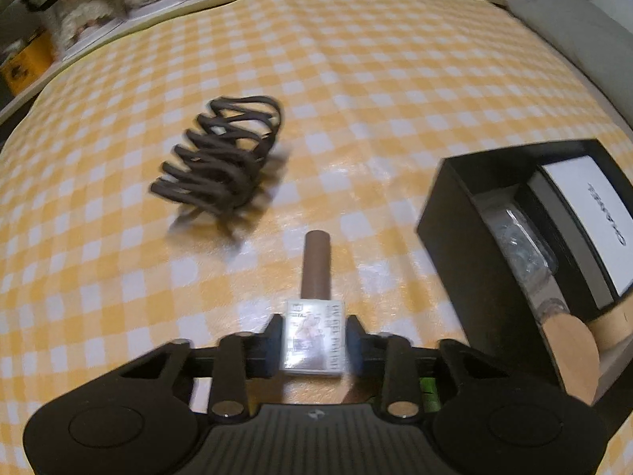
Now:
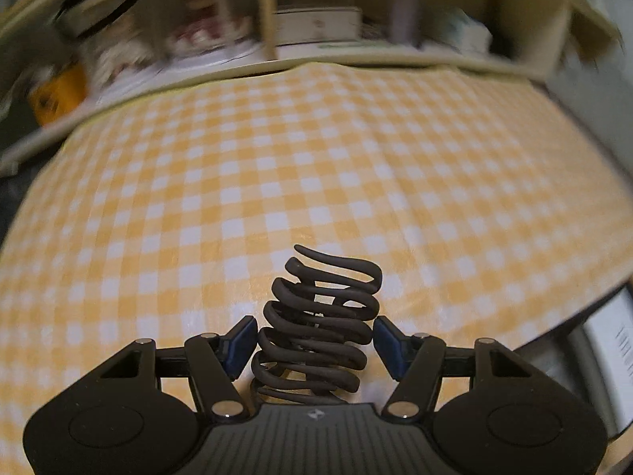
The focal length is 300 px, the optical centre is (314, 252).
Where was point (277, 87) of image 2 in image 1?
[224, 14]
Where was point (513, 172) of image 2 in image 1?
[460, 61]
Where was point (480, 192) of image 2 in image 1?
[420, 74]
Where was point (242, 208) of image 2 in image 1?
[182, 102]
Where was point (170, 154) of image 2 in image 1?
[125, 79]
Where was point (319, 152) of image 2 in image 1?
[257, 53]
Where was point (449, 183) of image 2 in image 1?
[387, 67]
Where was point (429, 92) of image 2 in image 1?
[375, 5]
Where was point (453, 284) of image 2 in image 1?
[388, 141]
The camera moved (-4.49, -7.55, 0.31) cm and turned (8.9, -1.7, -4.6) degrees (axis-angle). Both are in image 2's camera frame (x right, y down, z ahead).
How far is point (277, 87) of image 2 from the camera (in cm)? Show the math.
Match in image 1: (224, 14)
Lens distortion: too large to triangulate
Depth ≈ 38.5 cm
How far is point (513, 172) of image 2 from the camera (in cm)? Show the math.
Match in image 1: (460, 61)
Lens distortion: too large to triangulate
Depth ≈ 31.1 cm
